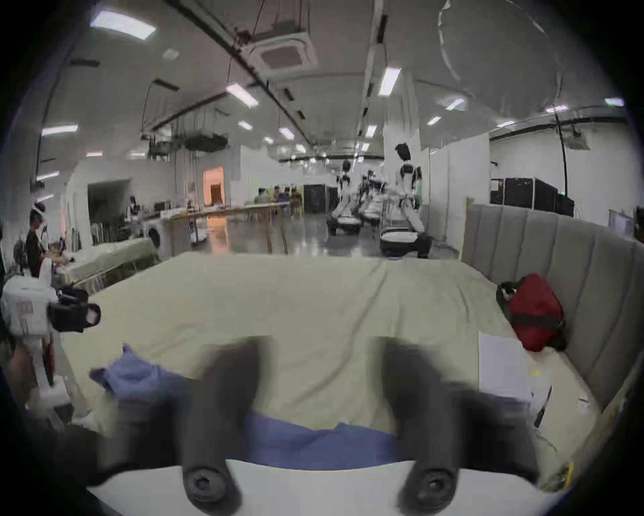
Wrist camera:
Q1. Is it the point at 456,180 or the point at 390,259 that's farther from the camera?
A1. point at 456,180

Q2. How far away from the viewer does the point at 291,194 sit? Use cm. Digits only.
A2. 706

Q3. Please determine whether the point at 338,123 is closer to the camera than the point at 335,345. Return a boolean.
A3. False

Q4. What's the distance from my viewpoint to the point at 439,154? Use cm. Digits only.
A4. 277

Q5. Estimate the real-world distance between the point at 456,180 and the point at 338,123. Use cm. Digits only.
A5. 741

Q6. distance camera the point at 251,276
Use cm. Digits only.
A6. 86

